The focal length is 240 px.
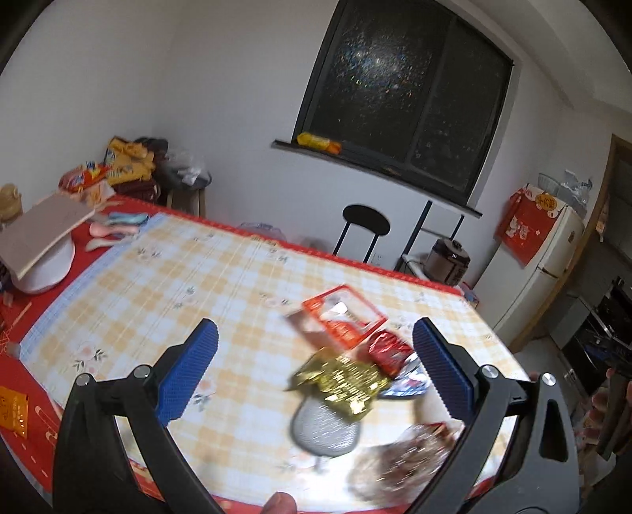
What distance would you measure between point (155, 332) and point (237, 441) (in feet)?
0.73

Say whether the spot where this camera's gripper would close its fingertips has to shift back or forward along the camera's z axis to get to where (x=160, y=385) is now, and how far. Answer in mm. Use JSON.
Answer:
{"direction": "back", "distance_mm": 72}

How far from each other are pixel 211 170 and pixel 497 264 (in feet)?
7.15

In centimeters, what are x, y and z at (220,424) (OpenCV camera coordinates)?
(-12.9, 22.9, 24.9)

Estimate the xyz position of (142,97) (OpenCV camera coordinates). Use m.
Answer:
(-0.917, -0.818, 0.828)

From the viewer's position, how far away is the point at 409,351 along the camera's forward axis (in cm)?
40.4

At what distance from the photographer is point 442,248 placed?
1.37 meters

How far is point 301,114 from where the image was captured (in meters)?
1.22

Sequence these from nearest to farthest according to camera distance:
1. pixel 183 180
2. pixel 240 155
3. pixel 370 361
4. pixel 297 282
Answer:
pixel 370 361 → pixel 297 282 → pixel 183 180 → pixel 240 155

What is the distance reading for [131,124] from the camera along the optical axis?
84.2 centimetres

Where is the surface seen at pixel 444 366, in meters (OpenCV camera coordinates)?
(0.050, 0.044, 0.078)

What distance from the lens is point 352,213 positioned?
118.7 centimetres

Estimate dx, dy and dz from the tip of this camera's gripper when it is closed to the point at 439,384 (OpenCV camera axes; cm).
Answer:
(5.0, 1.9, -5.1)

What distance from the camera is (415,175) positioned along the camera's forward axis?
152.1cm

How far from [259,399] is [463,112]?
6.417 feet

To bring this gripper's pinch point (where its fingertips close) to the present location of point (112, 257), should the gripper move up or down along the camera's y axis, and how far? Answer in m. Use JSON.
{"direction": "up", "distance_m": 0.027}

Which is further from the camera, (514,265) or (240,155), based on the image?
(514,265)

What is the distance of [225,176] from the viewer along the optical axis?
1287 millimetres

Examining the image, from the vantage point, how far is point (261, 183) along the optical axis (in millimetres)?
1337

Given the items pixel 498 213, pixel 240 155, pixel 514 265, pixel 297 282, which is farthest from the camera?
pixel 498 213

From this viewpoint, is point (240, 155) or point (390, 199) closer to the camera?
point (240, 155)

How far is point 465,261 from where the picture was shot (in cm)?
131.3

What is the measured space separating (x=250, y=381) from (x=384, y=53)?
1685 mm

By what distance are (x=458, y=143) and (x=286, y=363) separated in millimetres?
1821

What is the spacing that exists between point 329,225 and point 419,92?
1.09 metres

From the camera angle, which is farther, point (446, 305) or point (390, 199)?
point (390, 199)

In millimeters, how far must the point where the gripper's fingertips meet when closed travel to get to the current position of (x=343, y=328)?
308
